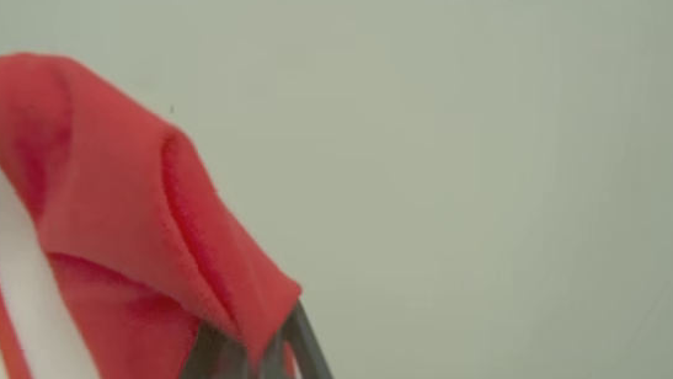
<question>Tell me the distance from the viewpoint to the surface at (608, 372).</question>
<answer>about 26.1 inches</answer>
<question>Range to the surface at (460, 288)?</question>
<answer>about 25.4 inches</answer>
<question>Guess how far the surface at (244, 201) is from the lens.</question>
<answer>about 24.7 inches</answer>
